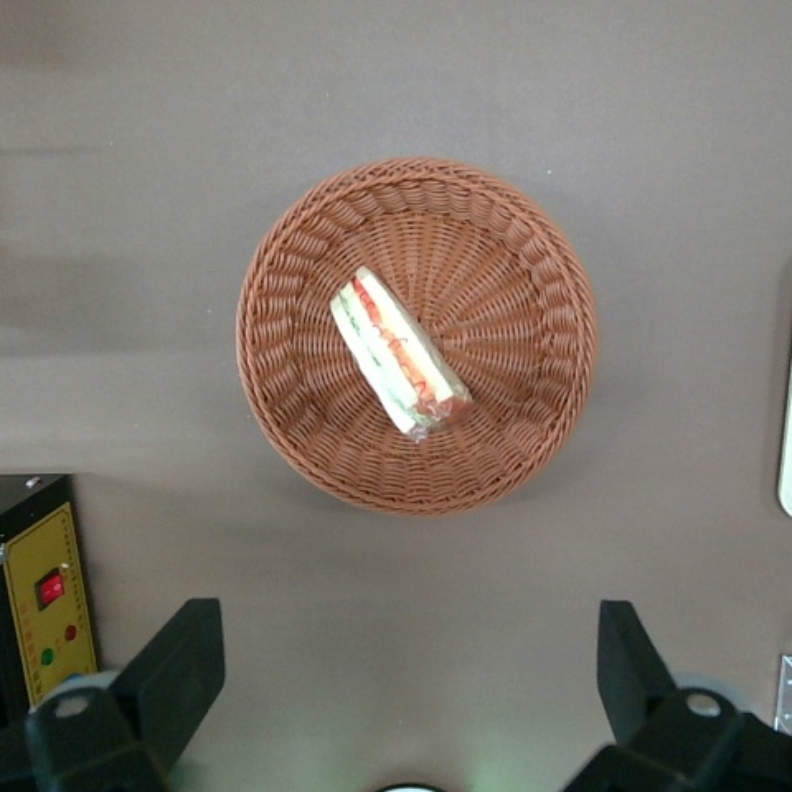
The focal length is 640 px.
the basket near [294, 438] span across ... 291mm
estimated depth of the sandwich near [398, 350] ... 482mm
